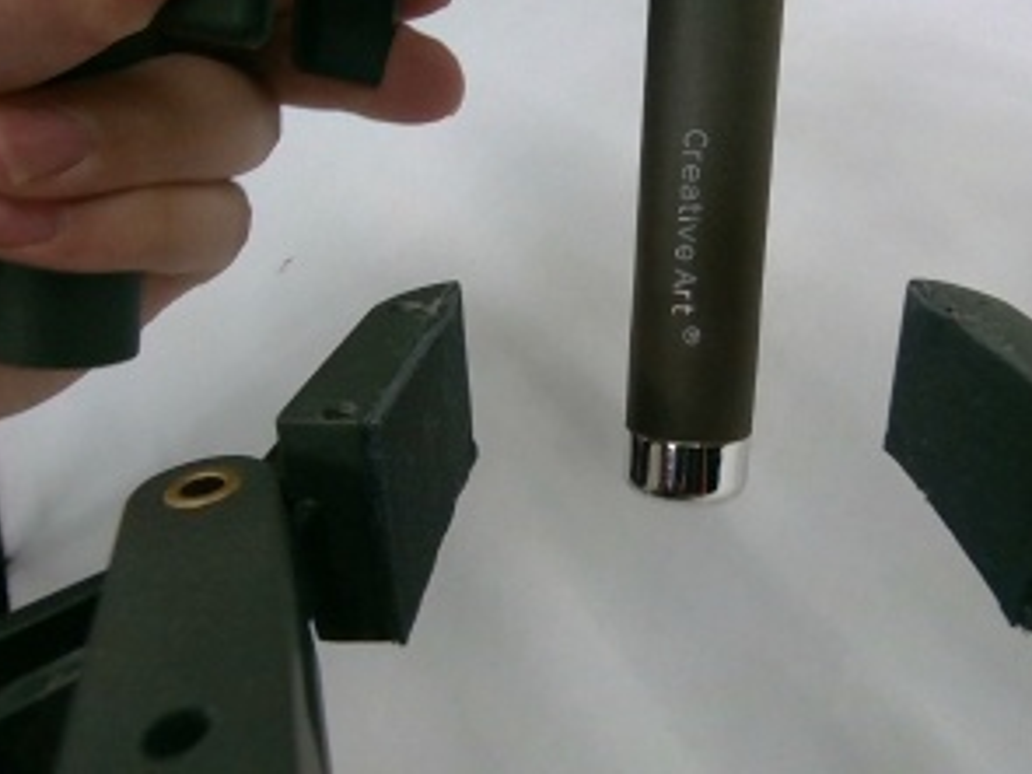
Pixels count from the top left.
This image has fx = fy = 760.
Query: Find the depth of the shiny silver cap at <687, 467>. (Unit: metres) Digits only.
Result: 0.104
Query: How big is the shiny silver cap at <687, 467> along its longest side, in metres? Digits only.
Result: 0.016
